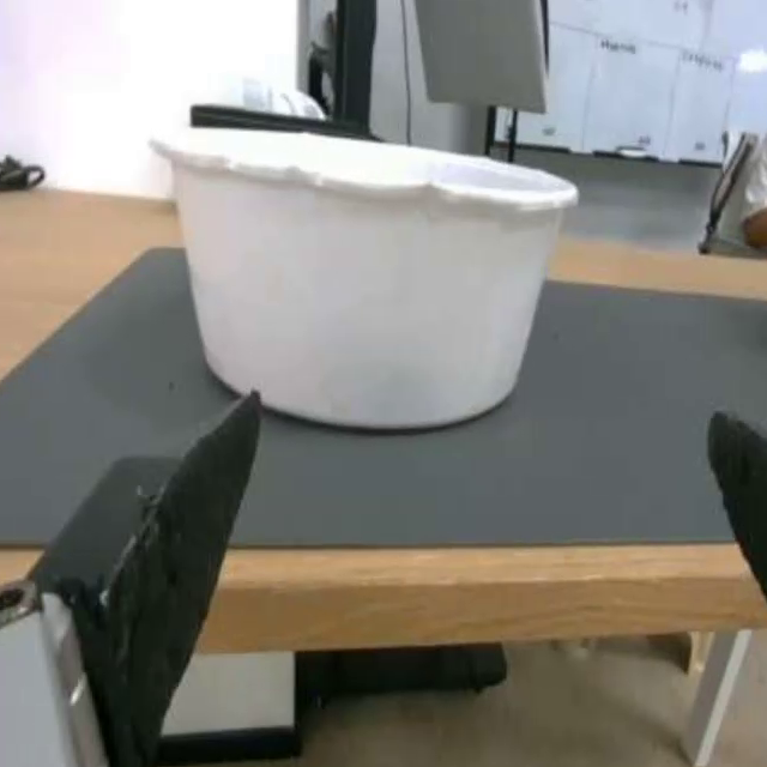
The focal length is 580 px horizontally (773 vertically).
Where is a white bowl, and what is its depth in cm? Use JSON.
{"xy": [367, 276], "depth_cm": 26.6}
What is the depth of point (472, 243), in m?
0.274
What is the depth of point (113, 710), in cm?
7.9
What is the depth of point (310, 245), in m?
0.259
